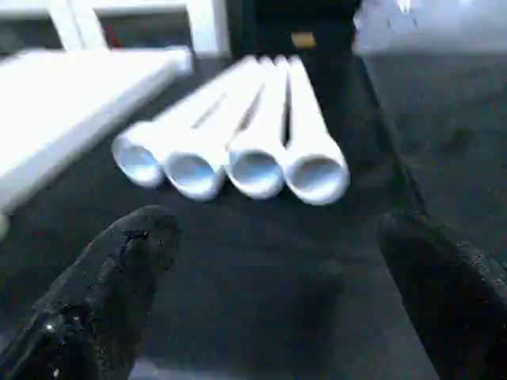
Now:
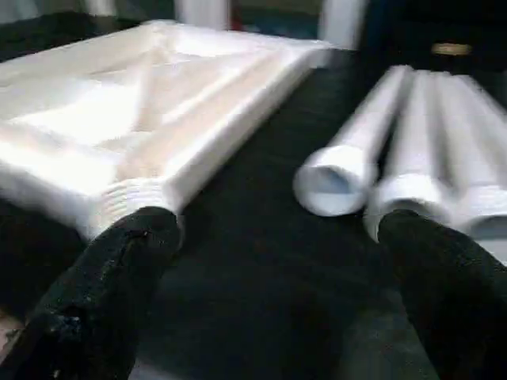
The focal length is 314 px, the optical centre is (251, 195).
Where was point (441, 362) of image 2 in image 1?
on the gripper
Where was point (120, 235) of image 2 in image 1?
on the gripper
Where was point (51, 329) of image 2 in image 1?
on the gripper
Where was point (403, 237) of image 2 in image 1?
on the gripper
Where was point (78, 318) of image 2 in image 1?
on the gripper
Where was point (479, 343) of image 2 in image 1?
on the gripper
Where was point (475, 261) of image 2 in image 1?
on the gripper
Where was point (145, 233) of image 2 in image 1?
on the gripper
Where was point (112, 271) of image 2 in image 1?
on the gripper
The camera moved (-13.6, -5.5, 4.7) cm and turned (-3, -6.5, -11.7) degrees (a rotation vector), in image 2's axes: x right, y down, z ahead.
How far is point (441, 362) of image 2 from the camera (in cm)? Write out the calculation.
Match in image 1: it moves with the camera, so can't triangulate
Depth ≈ 7.4 cm
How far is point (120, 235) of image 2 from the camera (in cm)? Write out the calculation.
Match in image 1: it moves with the camera, so can't triangulate
Depth ≈ 7.6 cm
